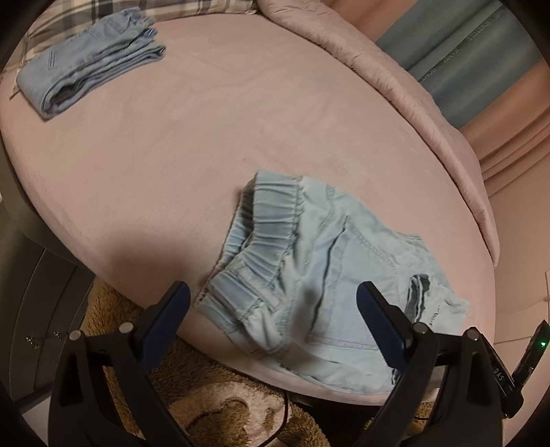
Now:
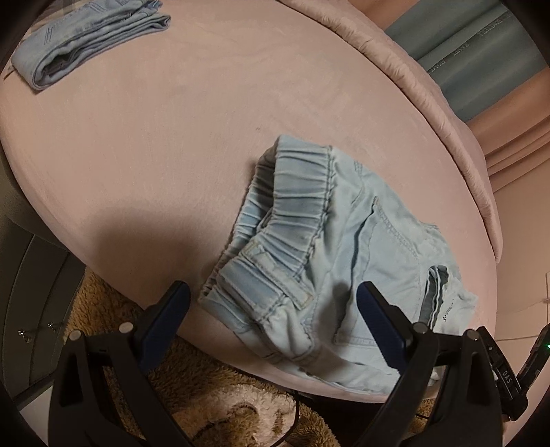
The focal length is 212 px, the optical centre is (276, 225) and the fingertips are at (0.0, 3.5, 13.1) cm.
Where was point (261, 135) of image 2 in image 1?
[247, 165]
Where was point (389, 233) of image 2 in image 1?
[363, 247]
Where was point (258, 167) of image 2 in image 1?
[243, 195]
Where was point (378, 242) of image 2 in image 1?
[351, 256]
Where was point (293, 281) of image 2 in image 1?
[267, 289]
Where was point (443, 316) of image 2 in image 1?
[429, 322]
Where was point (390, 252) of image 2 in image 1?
[365, 264]
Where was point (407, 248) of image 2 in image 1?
[383, 260]
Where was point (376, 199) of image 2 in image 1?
[348, 218]
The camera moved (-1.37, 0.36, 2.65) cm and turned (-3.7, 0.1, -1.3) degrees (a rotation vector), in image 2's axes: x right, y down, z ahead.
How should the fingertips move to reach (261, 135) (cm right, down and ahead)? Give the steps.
Match in image 1: (247, 165)
Lens distortion: too large to triangulate
Estimated depth ≈ 15.9 cm
Right of the camera ≈ -1.2 cm
Down from the camera ≈ -7.2 cm
From the fingertips = (right, down, depth) - fingertips = (-1.2, -7.2, 15.9) - (0.0, 3.5, 13.1) = (-1.2, -10.7, 2.8) cm
Would closing now pinch that exact spot? no
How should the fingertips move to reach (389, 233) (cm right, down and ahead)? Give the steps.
Match in image 1: (363, 247)
Lens distortion: too large to triangulate
Estimated depth ≈ 16.0 cm
Right of the camera ≈ 9.5 cm
Down from the camera ≈ 0.6 cm
From the fingertips = (right, down, depth) - fingertips = (9.5, 0.6, 16.0) - (0.0, 3.5, 13.1) = (9.5, -2.9, 2.9) cm
Would closing now pinch that exact spot? no
